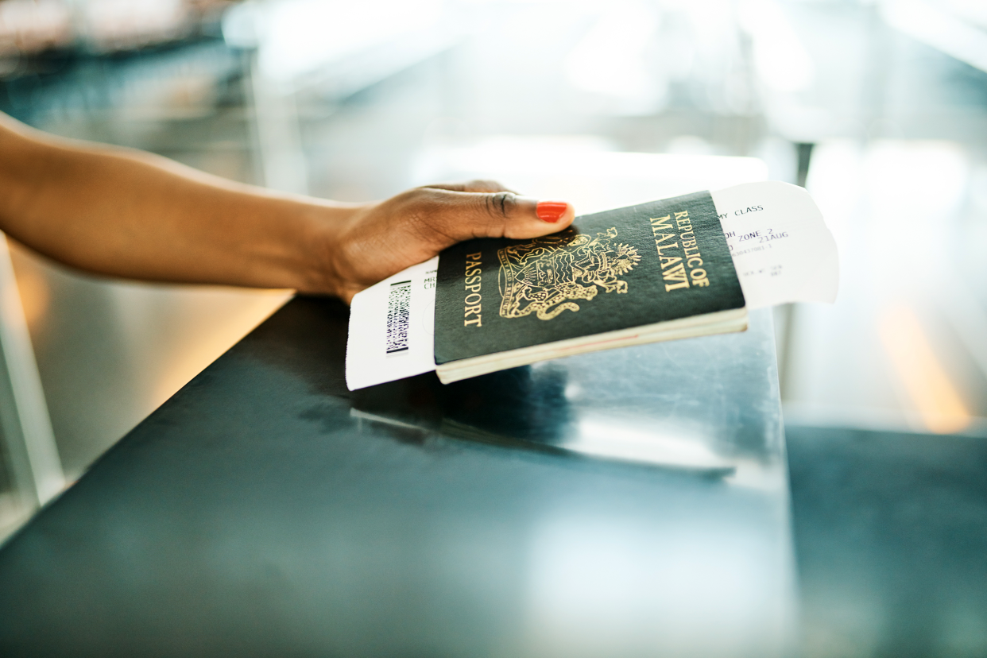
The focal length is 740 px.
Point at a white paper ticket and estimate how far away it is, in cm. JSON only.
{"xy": [749, 228], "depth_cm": 29.9}
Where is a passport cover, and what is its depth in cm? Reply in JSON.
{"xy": [583, 277], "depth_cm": 30.2}
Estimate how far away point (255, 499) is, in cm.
24.6
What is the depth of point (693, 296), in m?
0.272
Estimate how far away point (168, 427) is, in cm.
28.5
